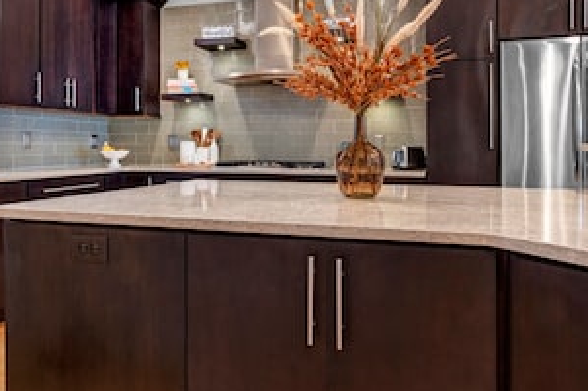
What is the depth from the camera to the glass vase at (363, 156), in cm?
188.3
